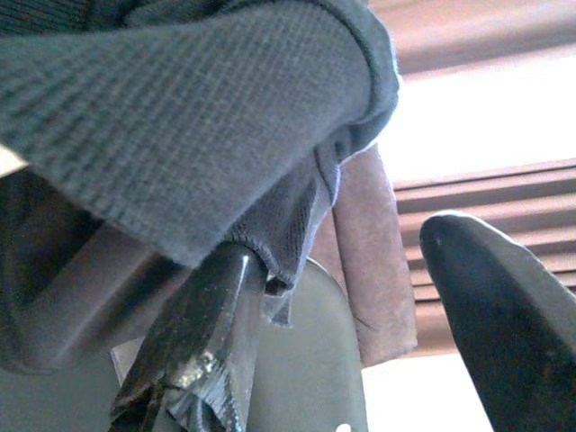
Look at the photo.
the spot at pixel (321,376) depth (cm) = 51.4
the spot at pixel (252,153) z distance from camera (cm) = 6.2
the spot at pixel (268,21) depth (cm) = 6.4
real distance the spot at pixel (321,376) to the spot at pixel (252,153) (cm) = 51.4
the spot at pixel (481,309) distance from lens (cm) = 7.5
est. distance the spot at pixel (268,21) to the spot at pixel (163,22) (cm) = 2.6
